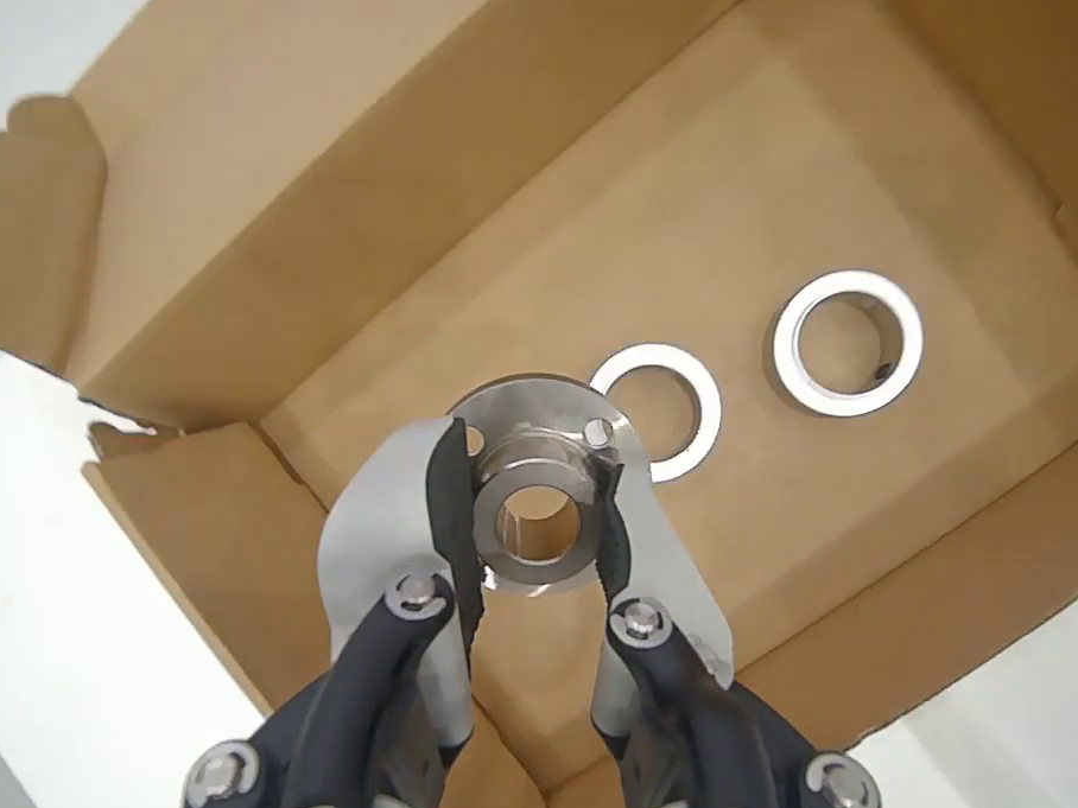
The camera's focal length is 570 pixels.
Operator: Can you estimate how wide the metal flanged bushing near (876, 297) actually is (centimetres)?
Robot: 5.0
